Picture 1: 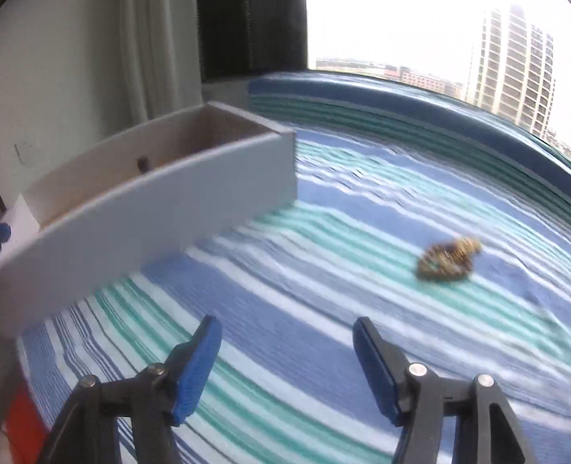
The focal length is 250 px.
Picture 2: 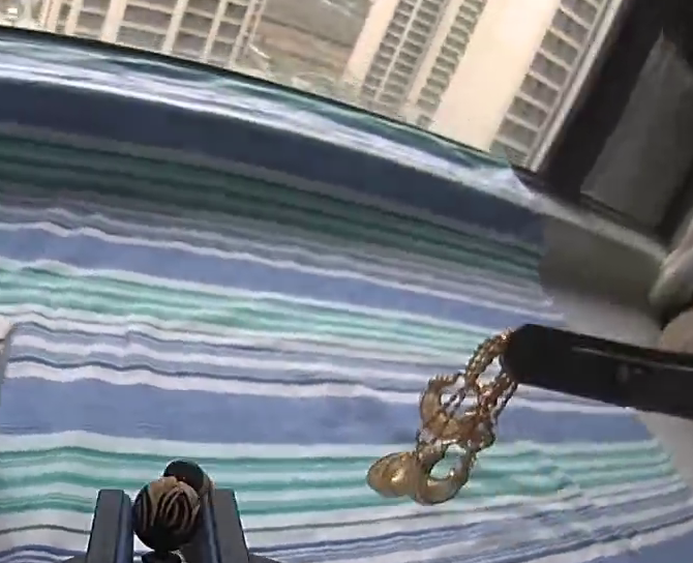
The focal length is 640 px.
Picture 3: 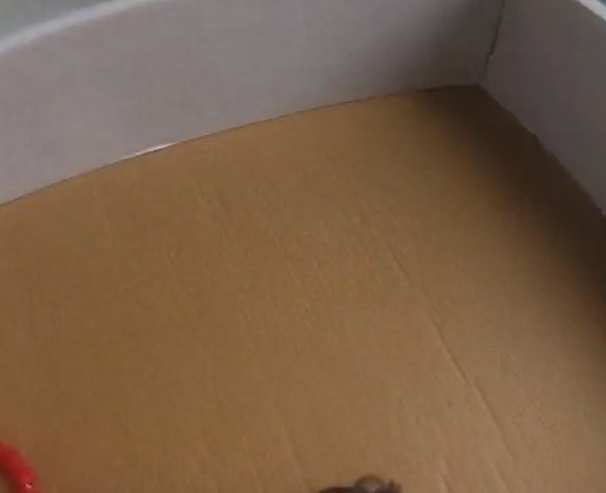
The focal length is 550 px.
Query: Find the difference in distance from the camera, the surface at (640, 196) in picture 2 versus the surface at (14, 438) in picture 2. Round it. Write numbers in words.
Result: one hundred seventeen centimetres
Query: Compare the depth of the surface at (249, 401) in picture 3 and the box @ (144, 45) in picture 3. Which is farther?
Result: the box @ (144, 45) in picture 3
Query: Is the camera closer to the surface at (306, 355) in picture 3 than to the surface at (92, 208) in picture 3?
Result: yes
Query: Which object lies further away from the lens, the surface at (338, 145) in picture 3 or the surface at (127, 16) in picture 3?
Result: the surface at (338, 145) in picture 3
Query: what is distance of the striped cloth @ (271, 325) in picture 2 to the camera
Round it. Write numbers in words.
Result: sixty-six centimetres
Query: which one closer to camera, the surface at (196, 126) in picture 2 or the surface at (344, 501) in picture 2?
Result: the surface at (344, 501) in picture 2
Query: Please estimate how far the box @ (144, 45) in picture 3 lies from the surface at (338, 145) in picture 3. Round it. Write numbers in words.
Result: eleven centimetres
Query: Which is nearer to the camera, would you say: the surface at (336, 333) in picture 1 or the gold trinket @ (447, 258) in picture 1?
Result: the surface at (336, 333) in picture 1
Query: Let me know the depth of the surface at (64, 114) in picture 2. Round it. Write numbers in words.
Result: sixty-one centimetres
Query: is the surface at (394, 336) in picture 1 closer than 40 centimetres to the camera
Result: yes
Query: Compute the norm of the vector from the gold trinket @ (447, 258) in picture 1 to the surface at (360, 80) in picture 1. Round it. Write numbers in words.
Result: fifty centimetres
